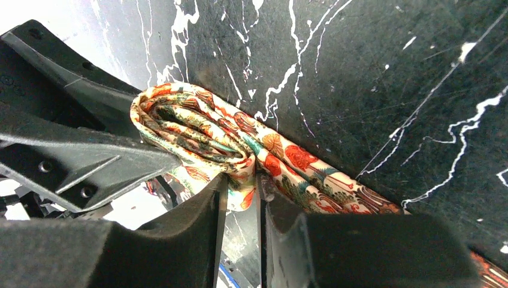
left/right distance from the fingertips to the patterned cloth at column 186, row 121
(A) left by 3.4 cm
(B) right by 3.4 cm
(A) left by 3.4 cm

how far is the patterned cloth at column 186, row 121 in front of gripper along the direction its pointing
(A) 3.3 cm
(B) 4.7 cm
(A) 3.3 cm

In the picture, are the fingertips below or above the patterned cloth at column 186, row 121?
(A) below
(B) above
(A) below

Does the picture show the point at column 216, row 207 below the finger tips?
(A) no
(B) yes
(B) yes

